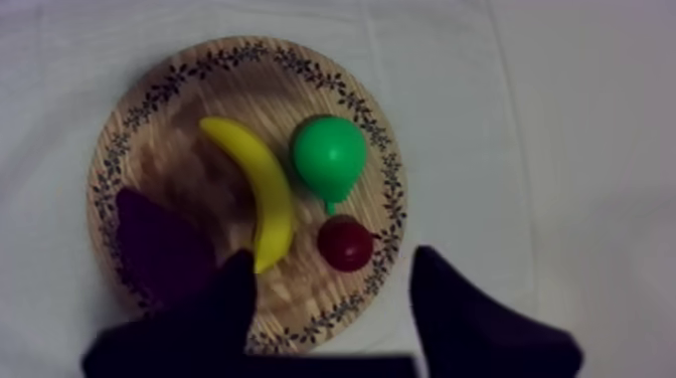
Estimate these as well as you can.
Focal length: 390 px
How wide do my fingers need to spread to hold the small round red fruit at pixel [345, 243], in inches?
2.1in.
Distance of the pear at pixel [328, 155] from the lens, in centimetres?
32.4cm.
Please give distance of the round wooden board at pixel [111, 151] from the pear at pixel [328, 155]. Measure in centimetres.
18.8cm.
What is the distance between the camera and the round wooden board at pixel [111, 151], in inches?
11.2in.
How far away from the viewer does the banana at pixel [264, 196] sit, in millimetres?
321mm.
